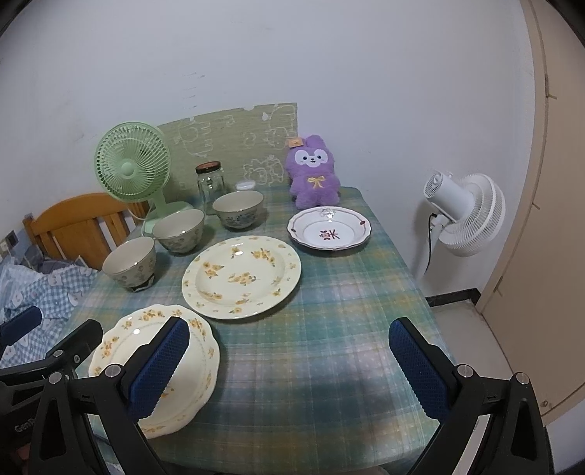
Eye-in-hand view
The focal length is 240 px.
Does the camera see the surface at [197, 340] at a greater distance than the plush toy @ [314, 173]? Format: JSON
=> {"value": false}
Measure the straight-line distance from the surface at [197, 340] to the plush toy @ [314, 173]. [cm] Roughly is fine. Format: JSON
=> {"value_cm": 48}
the surface at [143, 103] or the surface at [87, 245] nearer to camera
Format: JSON
=> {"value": "surface at [143, 103]"}
How much is the distance from the surface at [143, 103] to the surface at [247, 152]? [cm] Roughly is fine. Format: JSON
=> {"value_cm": 39}
From the camera, how far is the surface at [240, 385]? [cm] Roughly is fine. Format: JSON
=> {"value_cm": 25}
